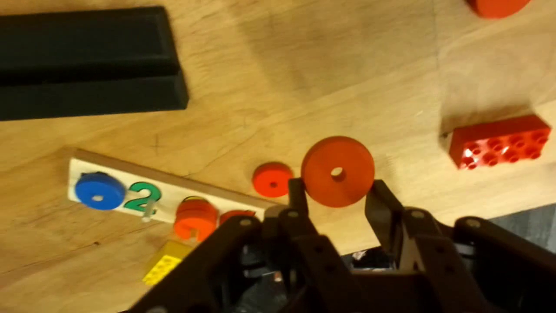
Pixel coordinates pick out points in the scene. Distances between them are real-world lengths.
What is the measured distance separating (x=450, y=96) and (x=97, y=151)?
0.279 m

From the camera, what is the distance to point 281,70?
0.218 metres

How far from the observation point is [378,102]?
239mm

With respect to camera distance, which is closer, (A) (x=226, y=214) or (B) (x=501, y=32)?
(B) (x=501, y=32)

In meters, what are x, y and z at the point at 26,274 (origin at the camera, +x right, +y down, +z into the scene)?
(-0.306, 0.141, 0.386)

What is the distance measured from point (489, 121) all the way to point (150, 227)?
1.078 ft

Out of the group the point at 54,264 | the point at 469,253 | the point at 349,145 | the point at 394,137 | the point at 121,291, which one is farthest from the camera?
the point at 121,291

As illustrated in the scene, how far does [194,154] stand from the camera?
26.5cm

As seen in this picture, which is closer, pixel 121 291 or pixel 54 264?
pixel 54 264

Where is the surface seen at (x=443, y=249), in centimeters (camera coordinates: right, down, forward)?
(5.0, 2.8, 9.7)

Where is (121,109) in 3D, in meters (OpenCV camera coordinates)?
(-0.107, -0.033, 0.217)

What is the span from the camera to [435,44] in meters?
0.211

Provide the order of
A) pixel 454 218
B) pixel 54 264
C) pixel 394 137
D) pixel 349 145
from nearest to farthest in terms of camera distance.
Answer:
pixel 349 145
pixel 394 137
pixel 454 218
pixel 54 264

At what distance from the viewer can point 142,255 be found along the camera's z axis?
367mm

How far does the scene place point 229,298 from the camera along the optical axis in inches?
4.10

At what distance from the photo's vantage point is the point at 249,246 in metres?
0.112

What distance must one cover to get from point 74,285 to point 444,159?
1.506 ft

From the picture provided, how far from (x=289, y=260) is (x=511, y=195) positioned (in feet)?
1.038

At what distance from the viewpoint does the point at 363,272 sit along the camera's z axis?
97 mm

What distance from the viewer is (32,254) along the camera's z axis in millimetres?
357

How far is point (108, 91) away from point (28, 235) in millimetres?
231

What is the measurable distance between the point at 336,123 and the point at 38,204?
284 mm
